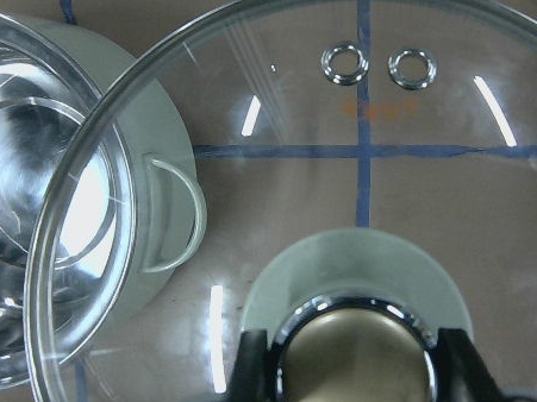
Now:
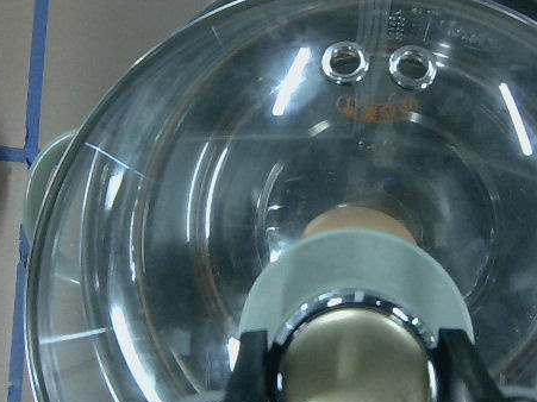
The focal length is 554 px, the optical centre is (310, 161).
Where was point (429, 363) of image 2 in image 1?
moved
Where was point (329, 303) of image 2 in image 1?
moved
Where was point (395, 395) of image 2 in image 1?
moved
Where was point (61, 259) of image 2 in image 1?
out of view
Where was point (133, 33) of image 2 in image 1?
out of view
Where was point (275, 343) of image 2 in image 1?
moved
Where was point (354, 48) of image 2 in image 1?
moved
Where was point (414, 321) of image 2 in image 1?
moved
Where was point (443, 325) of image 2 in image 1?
moved
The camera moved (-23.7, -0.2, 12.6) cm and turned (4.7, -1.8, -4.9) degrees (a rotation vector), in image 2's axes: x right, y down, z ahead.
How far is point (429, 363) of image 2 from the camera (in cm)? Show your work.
Same point in image 1: it moved, so can't triangulate
Depth by eye ≈ 14.2 cm
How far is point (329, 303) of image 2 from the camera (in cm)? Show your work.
Same point in image 1: it moved, so can't triangulate
Depth by eye ≈ 14.9 cm
